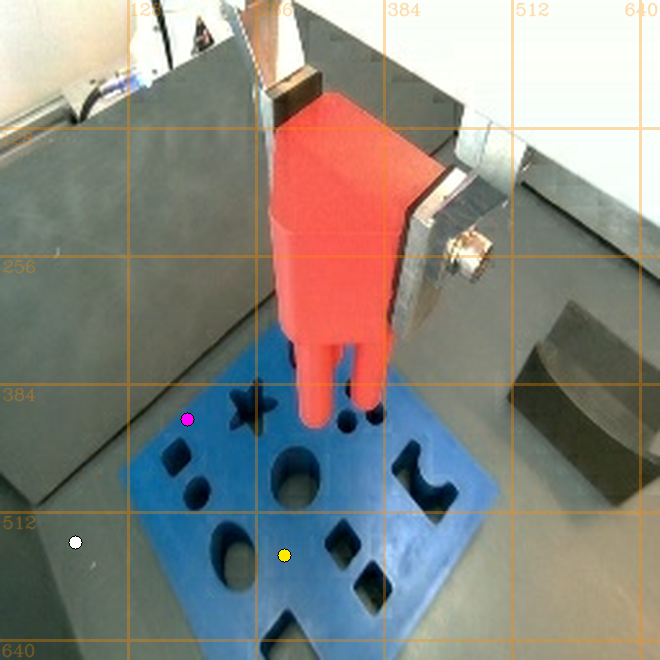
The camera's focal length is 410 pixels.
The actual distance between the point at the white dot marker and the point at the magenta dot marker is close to 5.3 inches.
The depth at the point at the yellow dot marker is 12.4 inches.
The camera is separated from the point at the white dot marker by 14.5 inches.
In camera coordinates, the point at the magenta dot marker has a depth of 14.5 inches.
